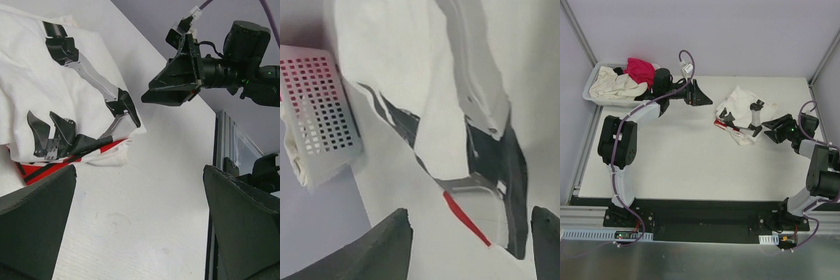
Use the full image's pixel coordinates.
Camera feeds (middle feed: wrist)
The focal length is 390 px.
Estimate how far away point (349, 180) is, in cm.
97.4
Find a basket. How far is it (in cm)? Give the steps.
Pixel: (315, 116)
Edges: (298, 46), (334, 174)
Size in the image = √((334 − 298)² + (174 − 46)²) = 133 px
Real size ≈ 22.1 cm
Distance = focal length × real size ÷ size in the image = 390 × 22.1 ÷ 133 = 64.8 cm
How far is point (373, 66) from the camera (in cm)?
29.2
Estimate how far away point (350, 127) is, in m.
0.680
